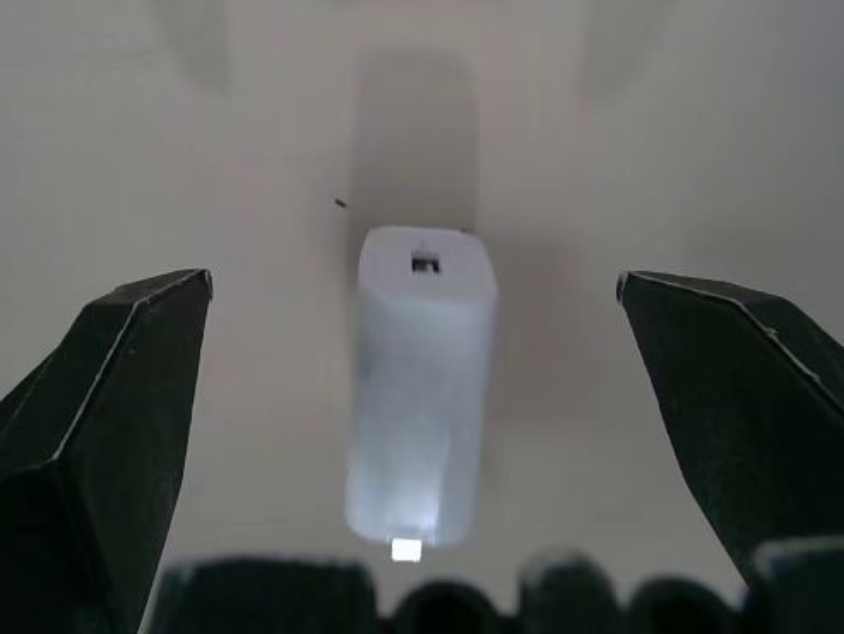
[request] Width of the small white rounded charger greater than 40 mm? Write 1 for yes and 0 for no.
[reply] 0
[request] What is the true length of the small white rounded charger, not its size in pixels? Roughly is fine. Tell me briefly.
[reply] 57 mm end to end.
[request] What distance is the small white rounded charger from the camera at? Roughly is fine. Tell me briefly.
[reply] About 112 mm.
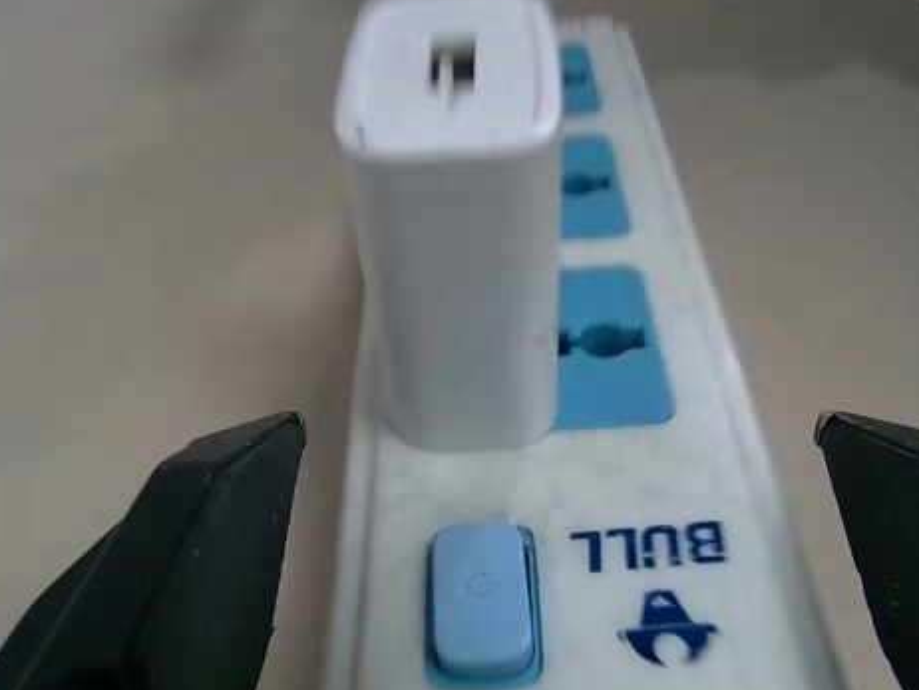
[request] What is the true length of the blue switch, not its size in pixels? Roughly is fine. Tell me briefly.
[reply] 18 mm end to end.
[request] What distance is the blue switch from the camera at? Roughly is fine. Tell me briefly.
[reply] About 88 mm.
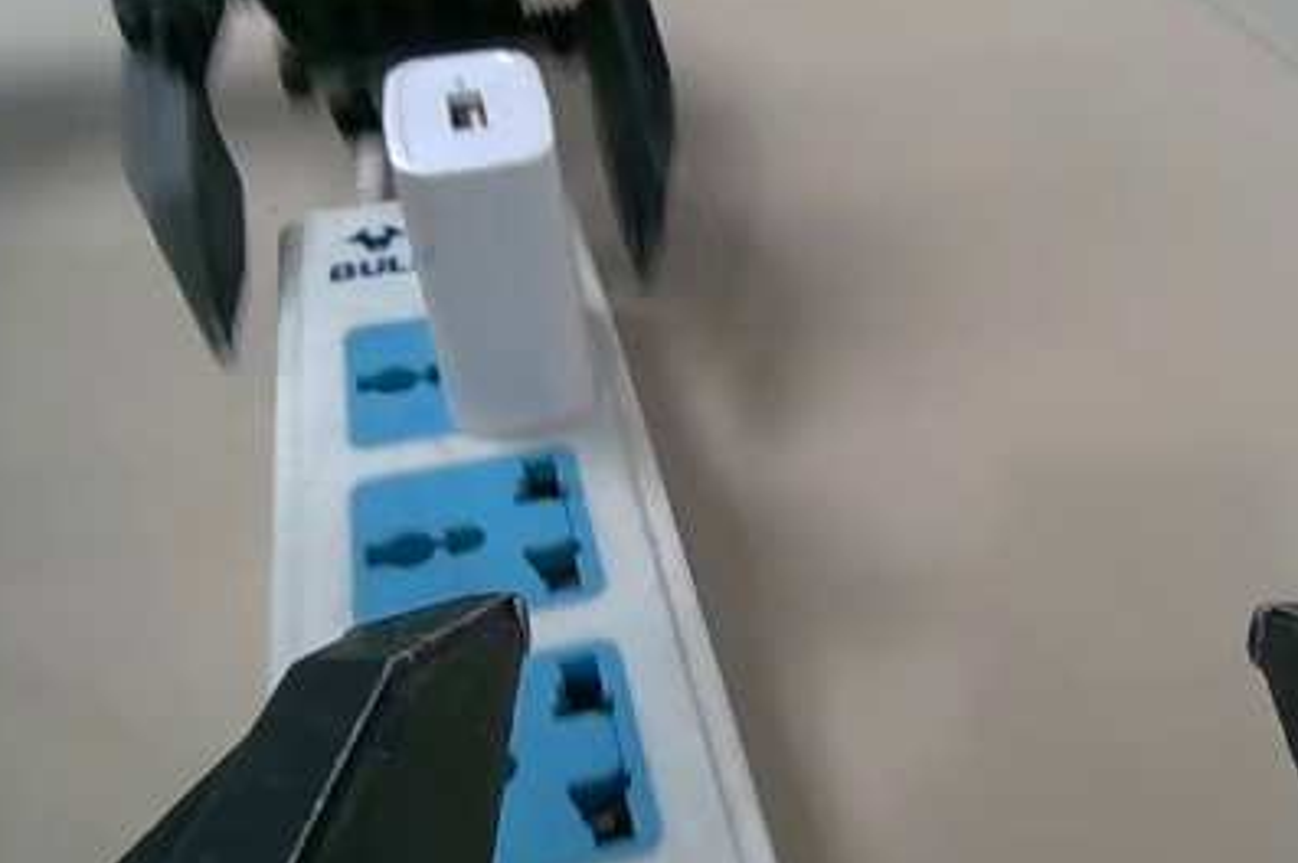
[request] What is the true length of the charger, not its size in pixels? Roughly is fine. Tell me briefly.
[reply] 58 mm end to end.
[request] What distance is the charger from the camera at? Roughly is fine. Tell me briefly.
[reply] About 178 mm.
